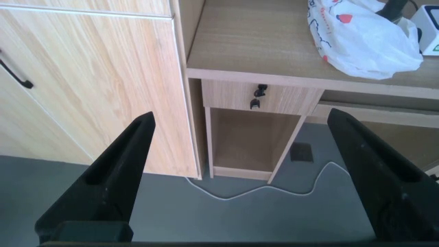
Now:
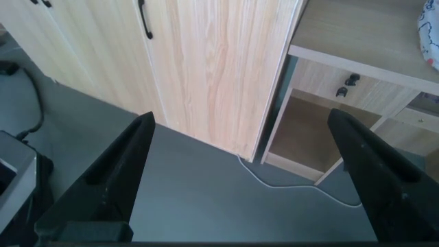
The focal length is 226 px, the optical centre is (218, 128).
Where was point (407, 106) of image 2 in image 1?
[319, 102]
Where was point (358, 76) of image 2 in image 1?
[265, 86]
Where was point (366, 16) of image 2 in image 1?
[262, 18]
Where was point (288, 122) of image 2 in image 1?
[227, 128]
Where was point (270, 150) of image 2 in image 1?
[215, 164]
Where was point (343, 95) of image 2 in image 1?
[257, 105]
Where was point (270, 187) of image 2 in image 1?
[225, 200]
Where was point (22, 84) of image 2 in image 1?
out of view
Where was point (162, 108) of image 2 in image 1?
[84, 151]
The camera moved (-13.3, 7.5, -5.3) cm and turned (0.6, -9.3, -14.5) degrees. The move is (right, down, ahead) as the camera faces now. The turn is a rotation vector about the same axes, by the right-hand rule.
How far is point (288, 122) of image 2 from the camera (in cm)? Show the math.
Same point in image 1: (227, 128)
Lens distortion: small
With the camera's turn undone = (227, 128) rotated by (-0.6, 9.3, 14.5) degrees = (263, 137)
Parallax in x = 263 − 288 = -25 px
Pixels from centre = 263 − 218 = 45 px
Depth = (focal length × move right − pixels from centre × move ahead) / parallax = (226 × (-13.3) − 45 × (-5.3)) / (-25) = (-3005.8 − (-238.5)) / (-25) = -2767.3 / (-25) = 110.7 cm
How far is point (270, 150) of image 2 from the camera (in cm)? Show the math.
Same point in image 1: (215, 164)
Lens distortion: small
With the camera's turn undone = (215, 164) rotated by (-0.6, 9.3, 14.5) degrees = (242, 169)
Parallax in x = 242 − 270 = -28 px
Pixels from centre = 242 − 218 = 24 px
Depth = (focal length × move right − pixels from centre × move ahead) / parallax = (226 × (-13.3) − 24 × (-5.3)) / (-28) = (-3005.8 − (-127.2)) / (-28) = -2878.6 / (-28) = 102.8 cm
